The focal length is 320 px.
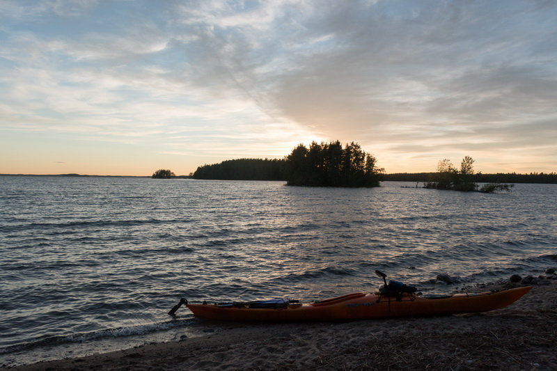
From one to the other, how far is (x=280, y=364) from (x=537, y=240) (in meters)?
22.9

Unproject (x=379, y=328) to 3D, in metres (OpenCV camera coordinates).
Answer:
(2.37, 3.38, 7.58)

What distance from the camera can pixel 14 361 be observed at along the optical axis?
6527 mm

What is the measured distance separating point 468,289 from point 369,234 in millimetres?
11533

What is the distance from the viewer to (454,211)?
123ft

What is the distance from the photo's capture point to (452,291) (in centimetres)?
1093

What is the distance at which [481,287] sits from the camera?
36.6ft

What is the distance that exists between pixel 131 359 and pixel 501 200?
69.3 metres

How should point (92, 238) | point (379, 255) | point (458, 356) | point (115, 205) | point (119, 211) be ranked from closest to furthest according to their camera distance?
point (458, 356), point (379, 255), point (92, 238), point (119, 211), point (115, 205)

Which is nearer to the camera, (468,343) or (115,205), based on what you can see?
(468,343)

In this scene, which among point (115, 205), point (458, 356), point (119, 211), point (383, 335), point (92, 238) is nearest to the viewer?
point (458, 356)

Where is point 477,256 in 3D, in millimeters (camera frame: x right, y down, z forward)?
(10252, 3663, 16594)

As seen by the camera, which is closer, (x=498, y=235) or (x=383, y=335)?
(x=383, y=335)

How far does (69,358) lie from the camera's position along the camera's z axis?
6.61 m

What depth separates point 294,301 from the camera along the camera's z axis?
874 centimetres

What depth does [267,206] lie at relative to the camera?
4162 cm

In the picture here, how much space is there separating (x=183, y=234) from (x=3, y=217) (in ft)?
59.6

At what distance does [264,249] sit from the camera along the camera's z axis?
17.4 m

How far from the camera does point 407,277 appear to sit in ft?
42.0

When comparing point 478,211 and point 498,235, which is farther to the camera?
point 478,211

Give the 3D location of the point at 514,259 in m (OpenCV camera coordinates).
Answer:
(11.81, 3.70, 16.12)

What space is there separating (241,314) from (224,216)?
902 inches

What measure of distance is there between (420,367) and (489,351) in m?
1.51
